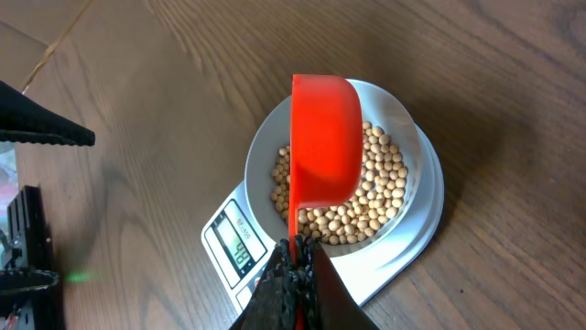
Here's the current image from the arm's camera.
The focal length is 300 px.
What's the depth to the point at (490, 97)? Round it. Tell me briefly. Roughly 23 centimeters from the viewpoint.
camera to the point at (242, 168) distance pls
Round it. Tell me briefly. About 33 centimeters.
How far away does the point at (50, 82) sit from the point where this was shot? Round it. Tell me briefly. I'd say 67 centimeters.
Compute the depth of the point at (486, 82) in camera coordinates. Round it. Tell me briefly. Roughly 24 centimeters.
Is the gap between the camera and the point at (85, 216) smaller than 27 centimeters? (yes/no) No
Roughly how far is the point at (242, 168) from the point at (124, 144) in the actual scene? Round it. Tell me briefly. Just about 24 centimeters.
